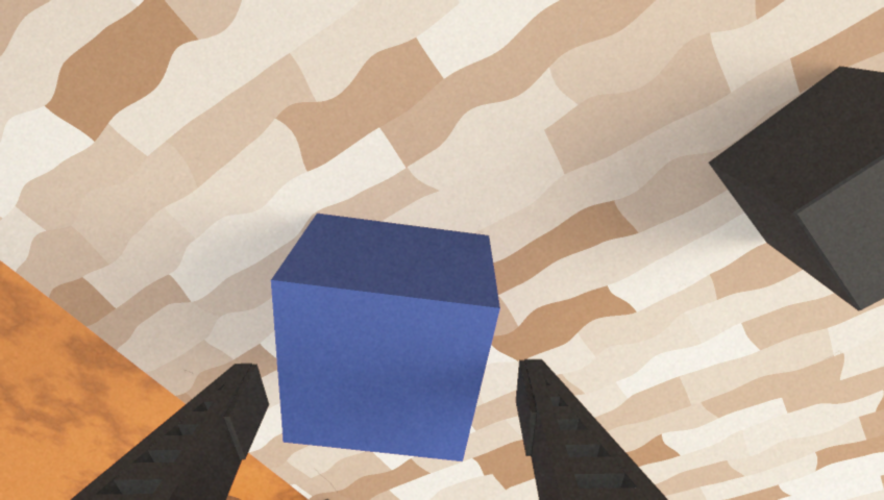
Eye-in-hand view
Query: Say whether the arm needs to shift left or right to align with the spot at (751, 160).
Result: right
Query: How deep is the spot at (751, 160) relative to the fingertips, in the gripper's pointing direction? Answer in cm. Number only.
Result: 2.6
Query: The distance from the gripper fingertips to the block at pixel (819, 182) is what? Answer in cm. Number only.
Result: 10.8
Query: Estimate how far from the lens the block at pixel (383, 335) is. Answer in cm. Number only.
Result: 10.7
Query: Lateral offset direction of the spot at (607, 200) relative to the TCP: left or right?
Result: right
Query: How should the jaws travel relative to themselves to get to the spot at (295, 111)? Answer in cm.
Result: left 2.7, then up 6.1, then forward 4.1
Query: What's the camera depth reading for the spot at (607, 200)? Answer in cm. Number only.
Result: 12.9
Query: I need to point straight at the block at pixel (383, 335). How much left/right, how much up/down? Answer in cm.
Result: left 0.1, then up 1.4
